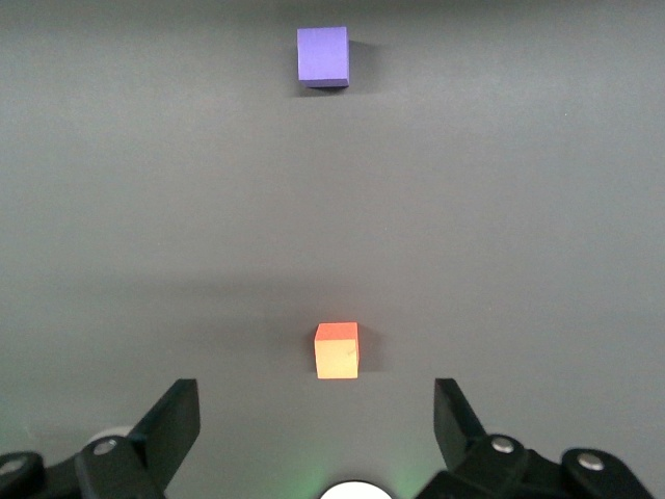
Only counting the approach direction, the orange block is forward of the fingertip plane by 0.412 m.
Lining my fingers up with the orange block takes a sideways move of 0.016 m to the right.
